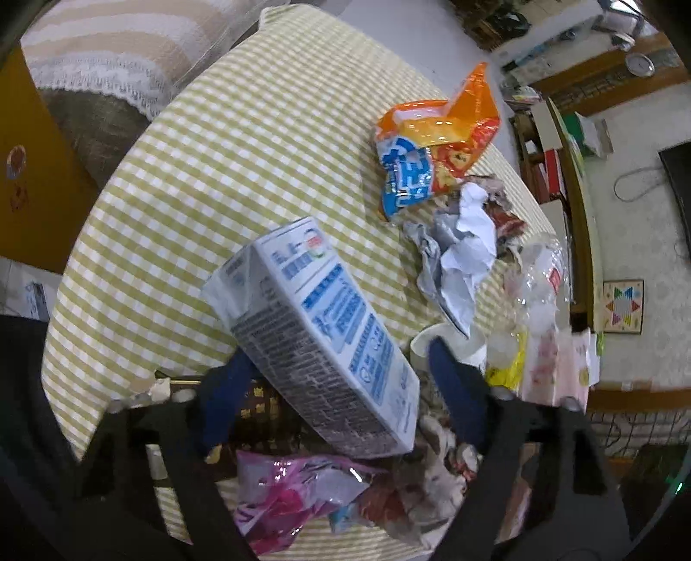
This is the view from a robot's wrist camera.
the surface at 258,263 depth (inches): 3.3
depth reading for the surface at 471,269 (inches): 6.7
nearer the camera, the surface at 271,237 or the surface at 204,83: surface at 271,237
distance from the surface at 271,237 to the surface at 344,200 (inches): 3.7
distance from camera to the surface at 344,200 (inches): 6.9
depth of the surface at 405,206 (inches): 6.6
